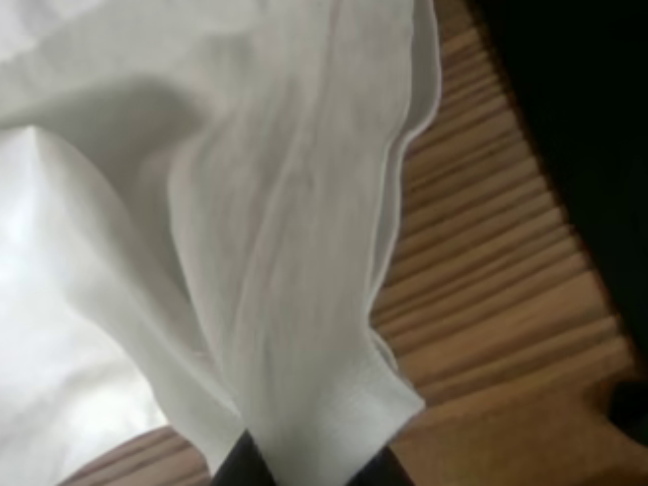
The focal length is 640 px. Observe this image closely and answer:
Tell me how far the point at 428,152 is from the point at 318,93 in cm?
4.7

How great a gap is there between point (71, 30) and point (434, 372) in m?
0.189

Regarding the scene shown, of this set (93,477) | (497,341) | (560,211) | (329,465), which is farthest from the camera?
(93,477)

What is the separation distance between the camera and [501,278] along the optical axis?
250 millimetres

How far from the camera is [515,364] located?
0.269 m

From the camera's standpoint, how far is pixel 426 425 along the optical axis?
280 millimetres

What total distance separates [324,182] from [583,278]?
11.3cm

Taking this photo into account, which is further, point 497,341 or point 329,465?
point 497,341

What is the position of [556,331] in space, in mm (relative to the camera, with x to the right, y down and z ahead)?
(94, 35, 262)

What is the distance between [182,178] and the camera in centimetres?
21.5

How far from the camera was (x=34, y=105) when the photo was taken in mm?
209

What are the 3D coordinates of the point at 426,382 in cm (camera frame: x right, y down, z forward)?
(4.2, 5.8, 27.0)

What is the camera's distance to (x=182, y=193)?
216 mm

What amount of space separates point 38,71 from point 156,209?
0.060m

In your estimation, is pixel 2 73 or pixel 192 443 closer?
pixel 2 73

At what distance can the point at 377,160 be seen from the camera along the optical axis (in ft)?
0.715

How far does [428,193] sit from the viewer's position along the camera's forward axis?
0.235 meters

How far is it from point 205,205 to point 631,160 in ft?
0.499

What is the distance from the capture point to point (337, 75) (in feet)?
0.675

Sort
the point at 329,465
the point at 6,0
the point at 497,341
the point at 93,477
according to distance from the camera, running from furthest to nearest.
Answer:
1. the point at 93,477
2. the point at 497,341
3. the point at 6,0
4. the point at 329,465

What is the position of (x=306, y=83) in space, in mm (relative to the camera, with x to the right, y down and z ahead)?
(-6, -52, 206)

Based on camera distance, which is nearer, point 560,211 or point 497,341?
point 560,211

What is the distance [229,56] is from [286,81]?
0.067 feet
